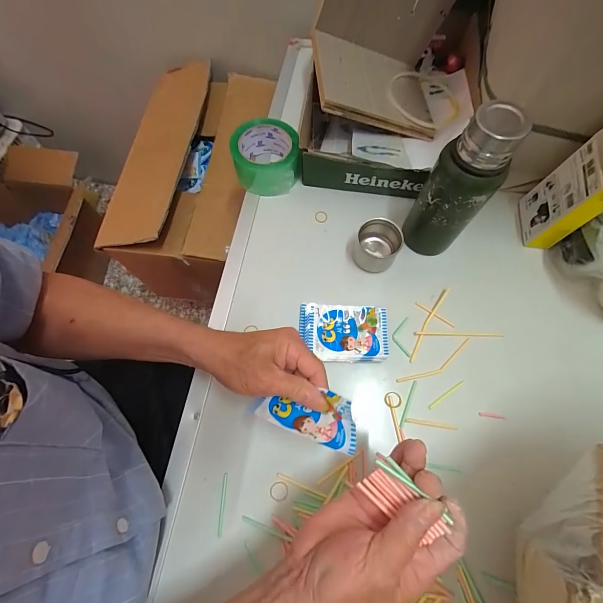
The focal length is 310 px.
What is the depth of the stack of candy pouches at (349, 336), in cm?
41.1
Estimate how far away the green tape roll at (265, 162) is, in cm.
49.1
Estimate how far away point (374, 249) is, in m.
0.410
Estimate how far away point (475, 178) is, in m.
0.346
